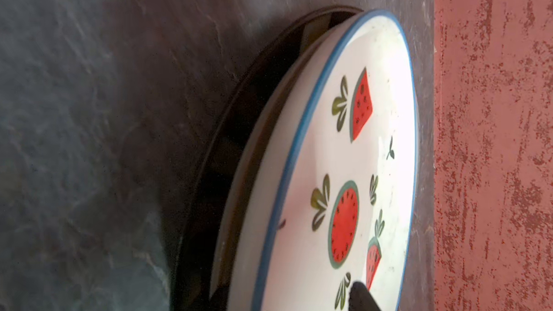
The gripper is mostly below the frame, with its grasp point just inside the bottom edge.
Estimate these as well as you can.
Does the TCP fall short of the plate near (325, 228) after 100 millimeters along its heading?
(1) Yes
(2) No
2
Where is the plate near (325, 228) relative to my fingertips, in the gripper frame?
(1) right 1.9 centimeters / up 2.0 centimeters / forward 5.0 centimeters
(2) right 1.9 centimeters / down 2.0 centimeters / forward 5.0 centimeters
2
